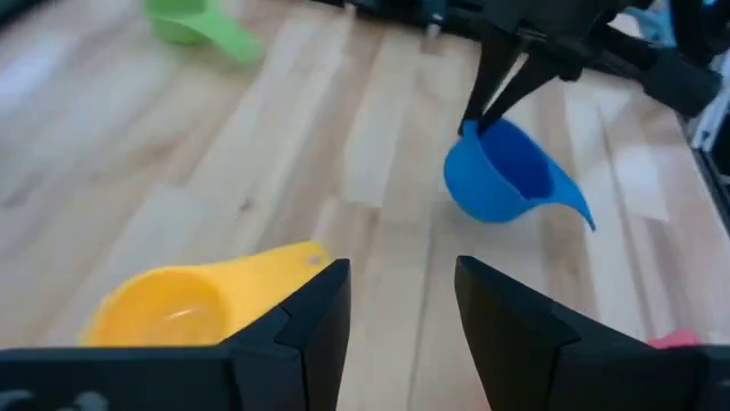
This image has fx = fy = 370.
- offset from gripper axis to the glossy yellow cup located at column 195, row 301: left: 11.6 centimetres, down: 7.5 centimetres
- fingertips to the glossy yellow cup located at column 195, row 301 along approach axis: 9.5 centimetres
